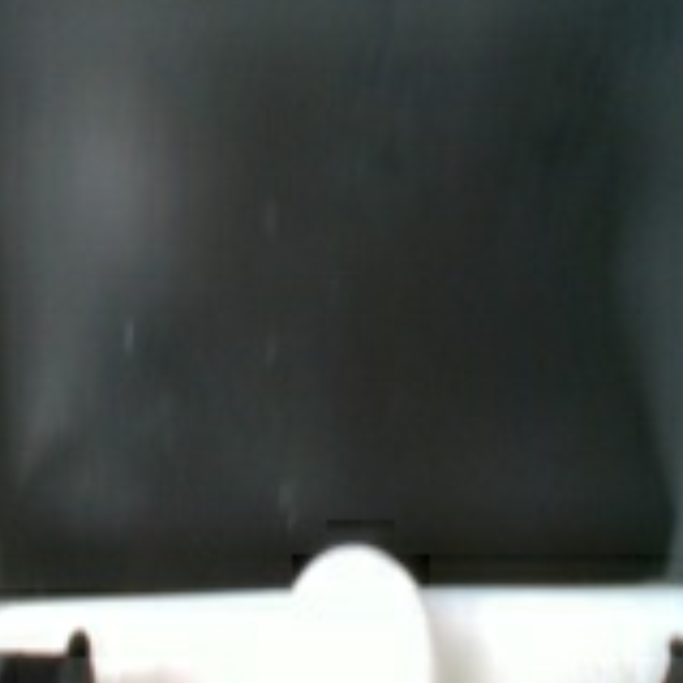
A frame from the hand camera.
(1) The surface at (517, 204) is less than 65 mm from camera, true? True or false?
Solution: false
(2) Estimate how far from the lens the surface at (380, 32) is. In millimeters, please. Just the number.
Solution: 91
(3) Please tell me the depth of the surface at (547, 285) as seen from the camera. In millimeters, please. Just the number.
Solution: 103
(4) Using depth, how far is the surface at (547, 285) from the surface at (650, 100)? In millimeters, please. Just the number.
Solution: 20
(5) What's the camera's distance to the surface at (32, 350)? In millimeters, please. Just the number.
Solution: 103
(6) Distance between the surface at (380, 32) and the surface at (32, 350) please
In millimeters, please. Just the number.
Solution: 59
